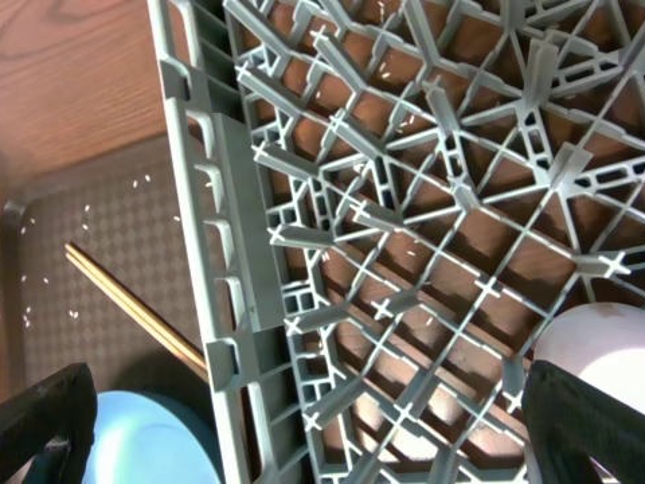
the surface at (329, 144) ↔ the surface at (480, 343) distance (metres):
0.17
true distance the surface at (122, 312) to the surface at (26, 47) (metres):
0.35
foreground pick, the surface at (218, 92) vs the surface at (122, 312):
surface at (218, 92)
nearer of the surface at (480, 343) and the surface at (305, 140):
surface at (480, 343)
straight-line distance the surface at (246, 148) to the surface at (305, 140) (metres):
0.05
